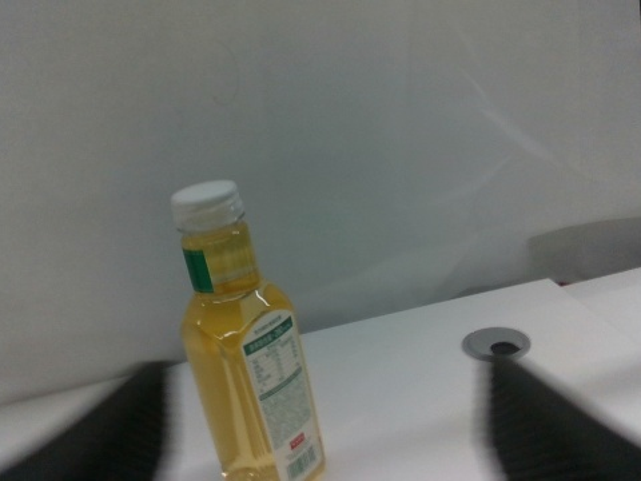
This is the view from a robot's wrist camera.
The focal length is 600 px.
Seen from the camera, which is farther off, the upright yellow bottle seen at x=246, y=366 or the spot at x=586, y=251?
the spot at x=586, y=251

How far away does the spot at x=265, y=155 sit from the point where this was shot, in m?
0.56 m

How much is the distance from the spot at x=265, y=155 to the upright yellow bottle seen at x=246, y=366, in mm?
264 mm

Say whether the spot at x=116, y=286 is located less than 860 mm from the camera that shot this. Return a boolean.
true

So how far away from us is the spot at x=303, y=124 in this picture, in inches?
22 in

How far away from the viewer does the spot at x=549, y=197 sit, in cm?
65 cm

